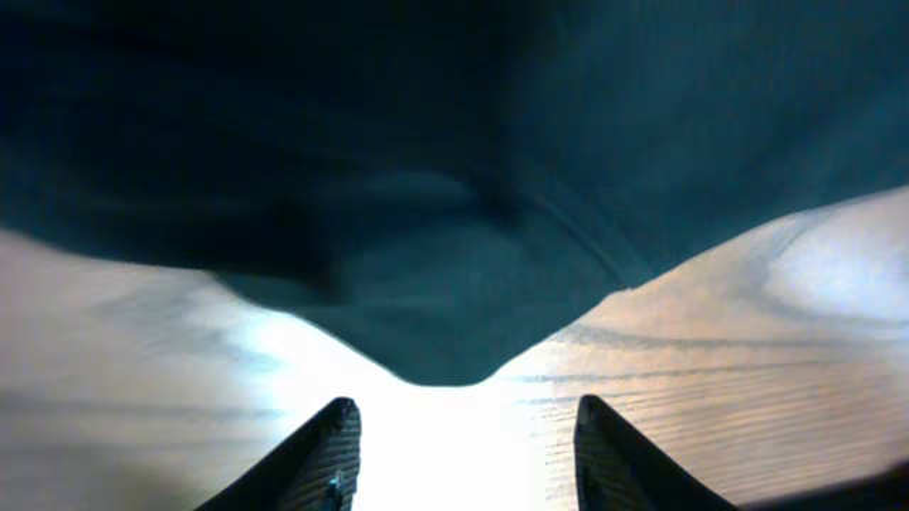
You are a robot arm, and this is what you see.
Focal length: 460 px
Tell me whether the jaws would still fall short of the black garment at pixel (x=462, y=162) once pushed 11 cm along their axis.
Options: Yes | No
No
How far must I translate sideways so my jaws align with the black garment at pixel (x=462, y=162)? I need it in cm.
0.2 cm right
